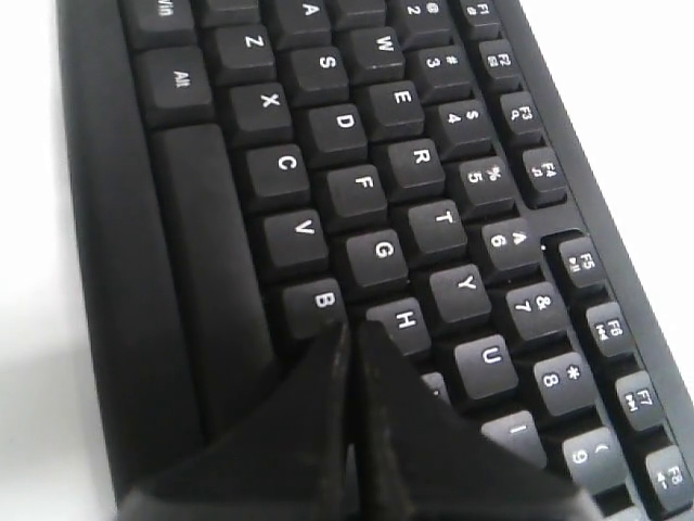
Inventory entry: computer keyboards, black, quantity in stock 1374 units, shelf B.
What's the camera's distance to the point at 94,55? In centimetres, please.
14.4 cm

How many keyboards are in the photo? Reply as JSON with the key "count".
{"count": 1}

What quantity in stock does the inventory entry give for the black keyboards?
The entry gives a quantity of 1374 units.

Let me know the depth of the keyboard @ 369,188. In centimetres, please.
14.4 cm

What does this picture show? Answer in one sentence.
It shows a close view of a black keyboard on a white surface, partly hidden by a dark, out-of-focus shape at the bottom.

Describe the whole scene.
A black computer keyboard with white lettering lies at an angle on a plain white surface. A dark, blurry shape, likely part of the gripper, reaches in from the bottom edge and covers some of the keys.

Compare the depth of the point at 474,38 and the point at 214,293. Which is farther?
The point at 474,38

